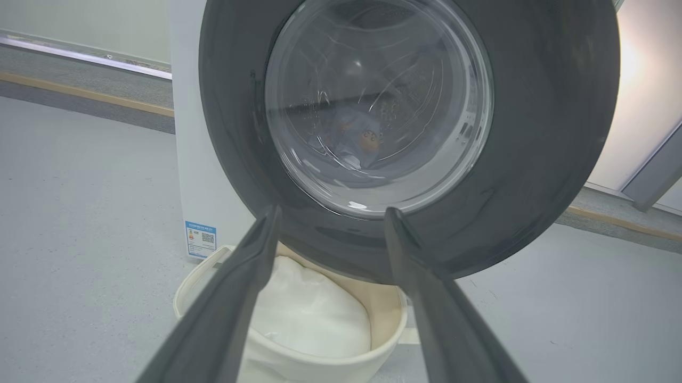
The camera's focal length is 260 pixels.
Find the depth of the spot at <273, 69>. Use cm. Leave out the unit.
40.3

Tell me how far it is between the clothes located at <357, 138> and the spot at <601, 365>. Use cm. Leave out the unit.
94.4

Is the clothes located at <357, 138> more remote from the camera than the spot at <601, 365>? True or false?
False

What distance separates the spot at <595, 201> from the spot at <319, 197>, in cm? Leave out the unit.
184.4

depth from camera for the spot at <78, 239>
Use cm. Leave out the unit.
65.5

